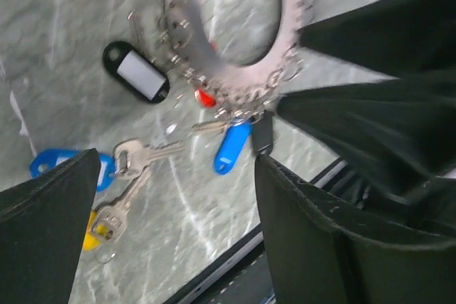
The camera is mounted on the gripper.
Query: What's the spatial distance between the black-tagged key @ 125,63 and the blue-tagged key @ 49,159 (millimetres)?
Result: 66 millimeters
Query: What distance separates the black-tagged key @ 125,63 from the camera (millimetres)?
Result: 198 millimeters
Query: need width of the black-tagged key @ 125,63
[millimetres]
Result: 21 millimeters
